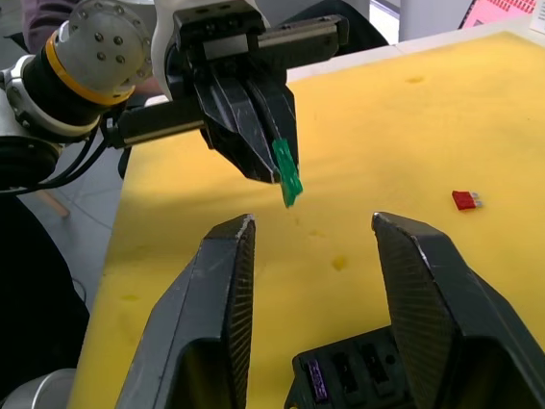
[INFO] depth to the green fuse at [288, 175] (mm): 120
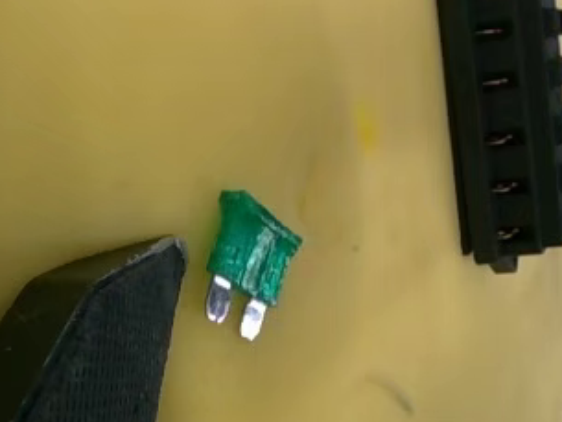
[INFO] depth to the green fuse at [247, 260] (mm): 114
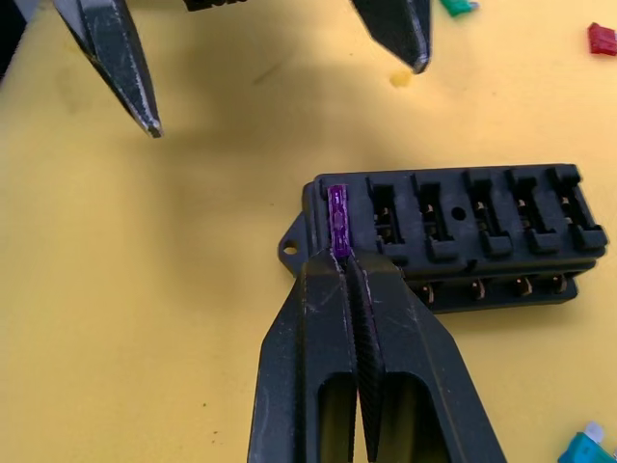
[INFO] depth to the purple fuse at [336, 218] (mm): 117
